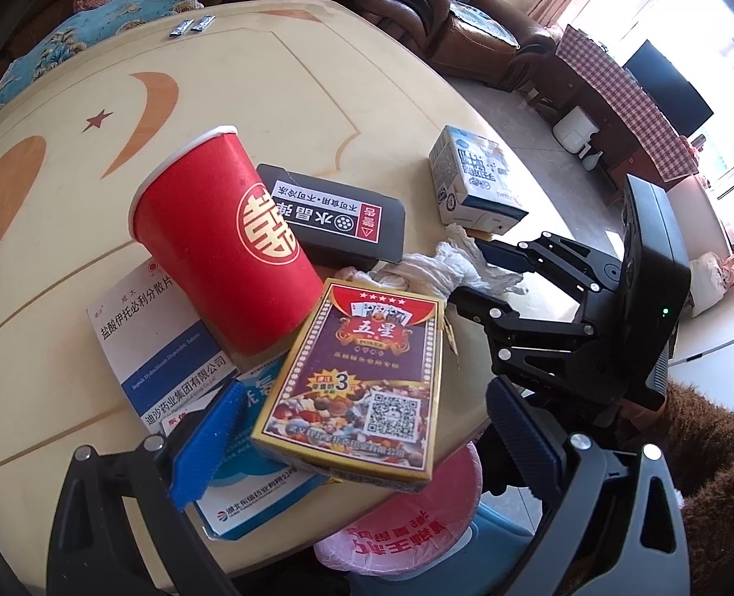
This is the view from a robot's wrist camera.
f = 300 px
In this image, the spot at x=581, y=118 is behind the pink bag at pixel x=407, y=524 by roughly 36 inches.
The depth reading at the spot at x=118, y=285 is 5 inches.
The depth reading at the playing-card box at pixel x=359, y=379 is 4 inches.
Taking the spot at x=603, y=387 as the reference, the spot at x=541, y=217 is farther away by 7 inches.
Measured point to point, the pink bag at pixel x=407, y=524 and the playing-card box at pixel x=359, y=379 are 18 inches apart.
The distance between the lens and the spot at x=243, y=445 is 4 inches.
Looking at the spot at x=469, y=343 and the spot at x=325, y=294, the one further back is the spot at x=469, y=343.
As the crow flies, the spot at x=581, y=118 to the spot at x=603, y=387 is 85 inches.
